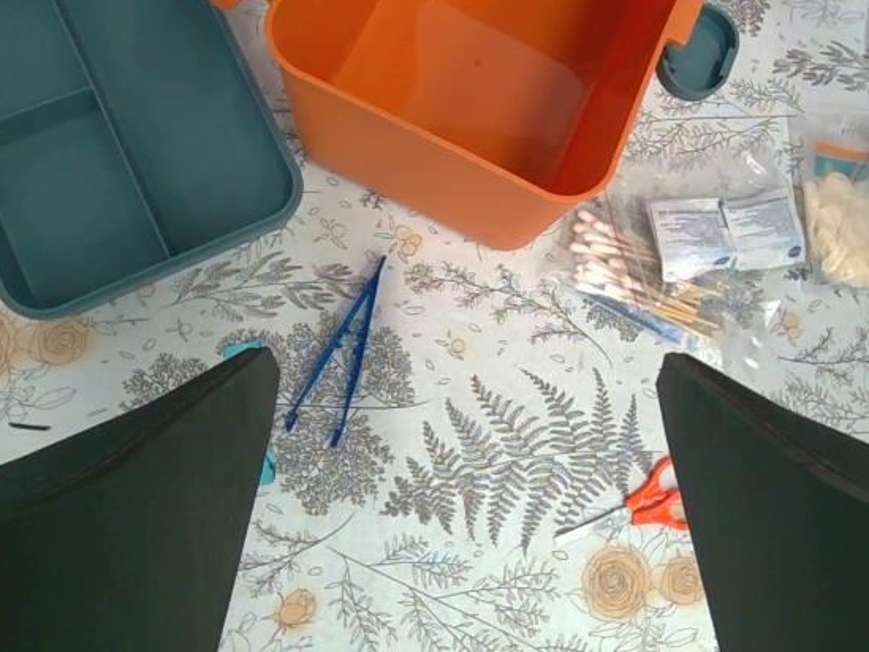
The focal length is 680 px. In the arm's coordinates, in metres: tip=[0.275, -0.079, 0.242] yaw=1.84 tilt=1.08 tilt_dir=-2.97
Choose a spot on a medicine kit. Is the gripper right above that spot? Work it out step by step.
Medicine kit: pixel (483, 11)
Where the gripper would land: (399, 397)
Gap right in the image ≈ 0.046 m
Gap up in the image ≈ 0.238 m
Image right, in the arm's axes = (cos(yaw), sin(yaw)) = (cos(1.84), sin(1.84)) = (-0.266, 0.964)
Image up, in the arm's axes = (-sin(yaw), cos(yaw)) = (-0.964, -0.266)
Move = gap right × image right + gap up × image up = 0.046 × (-0.266, 0.964) + 0.238 × (-0.964, -0.266) = (-0.242, -0.019) m
Goal = tip + move = (0.275, -0.079) + (-0.242, -0.019) = (0.033, -0.098) m
Length of the move = √((-0.242)² + (-0.019)²) = 0.243 m
Lined up (within 0.02 m)? 0.243 ≥ 0.02, so no
